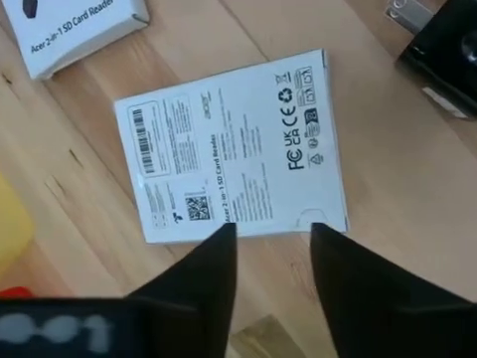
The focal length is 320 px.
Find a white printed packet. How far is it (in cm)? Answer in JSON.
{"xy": [229, 147], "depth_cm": 16.0}
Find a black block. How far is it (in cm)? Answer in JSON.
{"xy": [468, 50], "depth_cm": 10.9}
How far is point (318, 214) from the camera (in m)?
0.154
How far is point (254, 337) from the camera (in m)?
0.198
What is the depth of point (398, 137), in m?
0.151
